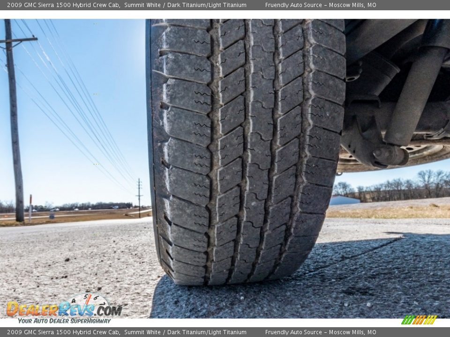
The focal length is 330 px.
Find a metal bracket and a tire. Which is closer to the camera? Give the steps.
Metal bracket: pixel (363, 139), depth ≈ 62.5 cm
Tire: pixel (242, 143), depth ≈ 43.1 cm
Compare the depths: 43.1 < 62.5
Closer to the camera: tire
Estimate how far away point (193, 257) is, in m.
0.491
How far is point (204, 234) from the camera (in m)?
0.466
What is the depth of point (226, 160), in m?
0.431
